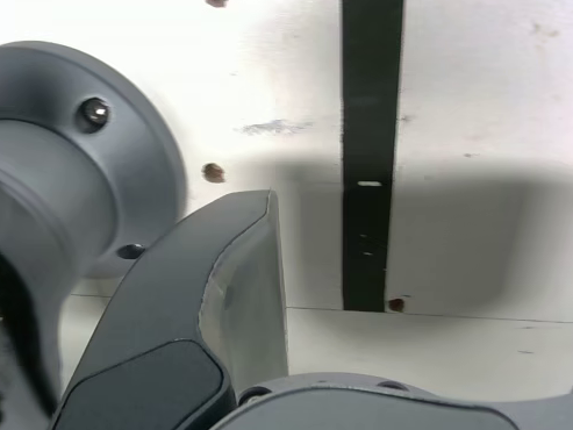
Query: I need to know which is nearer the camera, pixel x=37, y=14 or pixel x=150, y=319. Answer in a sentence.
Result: Pixel x=150, y=319 is nearer.
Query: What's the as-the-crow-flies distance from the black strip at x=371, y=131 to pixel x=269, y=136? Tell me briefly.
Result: About 0.038 m, straight-line.
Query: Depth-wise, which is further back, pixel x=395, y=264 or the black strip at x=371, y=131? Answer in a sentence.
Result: Pixel x=395, y=264 sits farther back.
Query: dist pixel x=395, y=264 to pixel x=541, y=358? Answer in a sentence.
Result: It's about 0.091 m.
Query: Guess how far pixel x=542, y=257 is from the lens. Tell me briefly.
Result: Looks like 0.188 m.
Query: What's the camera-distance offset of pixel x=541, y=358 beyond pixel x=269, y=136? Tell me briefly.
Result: 0.044 m farther.
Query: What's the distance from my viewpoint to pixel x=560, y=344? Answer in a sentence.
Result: Pixel x=560, y=344 sits about 0.212 m away.
